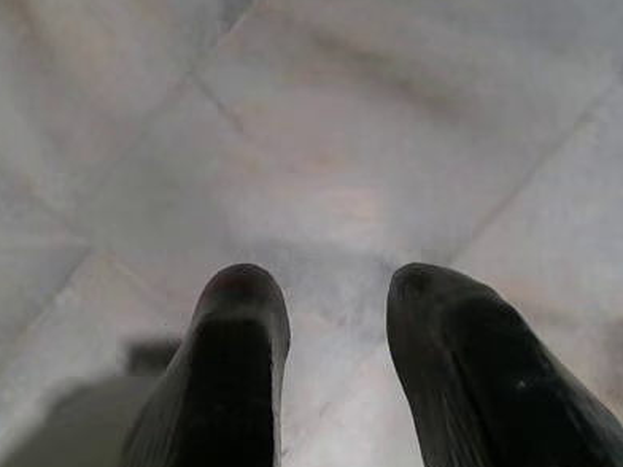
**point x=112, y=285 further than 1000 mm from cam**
nope

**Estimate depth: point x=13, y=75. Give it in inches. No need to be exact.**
about 25 in

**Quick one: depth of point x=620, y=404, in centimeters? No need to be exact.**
about 67 cm

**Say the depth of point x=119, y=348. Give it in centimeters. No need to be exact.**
about 63 cm

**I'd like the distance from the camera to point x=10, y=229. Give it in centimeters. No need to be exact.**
about 63 cm

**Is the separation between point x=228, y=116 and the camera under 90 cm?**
yep

